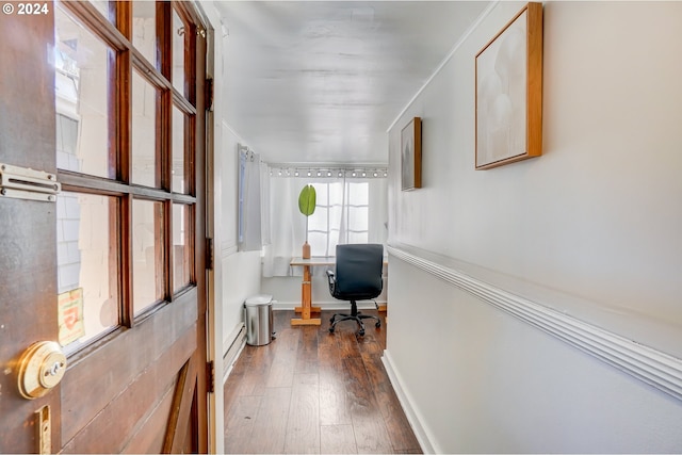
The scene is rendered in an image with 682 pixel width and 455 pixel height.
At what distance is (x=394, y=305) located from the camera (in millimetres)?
2680

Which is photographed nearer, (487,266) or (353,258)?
(487,266)

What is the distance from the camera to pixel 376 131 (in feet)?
9.35

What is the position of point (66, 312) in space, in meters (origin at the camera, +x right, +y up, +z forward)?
(-0.48, -0.15, 0.56)

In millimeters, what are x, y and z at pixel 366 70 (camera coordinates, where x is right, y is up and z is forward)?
(128, 803, 1623)

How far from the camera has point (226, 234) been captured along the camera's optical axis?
9.52 ft

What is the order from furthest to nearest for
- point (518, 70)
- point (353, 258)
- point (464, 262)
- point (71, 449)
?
point (353, 258)
point (464, 262)
point (518, 70)
point (71, 449)

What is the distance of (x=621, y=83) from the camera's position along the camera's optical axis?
0.65 metres

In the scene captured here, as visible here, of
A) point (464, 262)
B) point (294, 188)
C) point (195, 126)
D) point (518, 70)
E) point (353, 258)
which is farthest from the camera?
point (294, 188)

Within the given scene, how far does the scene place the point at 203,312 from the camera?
3.90ft

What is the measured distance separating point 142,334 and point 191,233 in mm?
426

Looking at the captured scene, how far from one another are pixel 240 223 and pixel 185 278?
233 cm

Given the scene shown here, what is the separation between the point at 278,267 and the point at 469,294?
11.6 ft

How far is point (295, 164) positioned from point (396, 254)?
2487 millimetres

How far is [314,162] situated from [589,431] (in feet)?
13.3

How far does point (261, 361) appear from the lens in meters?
2.97

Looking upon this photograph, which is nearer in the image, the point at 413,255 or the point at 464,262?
the point at 464,262

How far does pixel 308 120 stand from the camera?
2.51 m

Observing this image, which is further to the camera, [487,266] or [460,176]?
[460,176]

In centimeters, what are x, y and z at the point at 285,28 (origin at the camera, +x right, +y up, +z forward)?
(-22, 78, 124)

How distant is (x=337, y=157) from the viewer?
407cm

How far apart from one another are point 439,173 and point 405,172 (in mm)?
536

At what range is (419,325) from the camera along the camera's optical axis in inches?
77.5
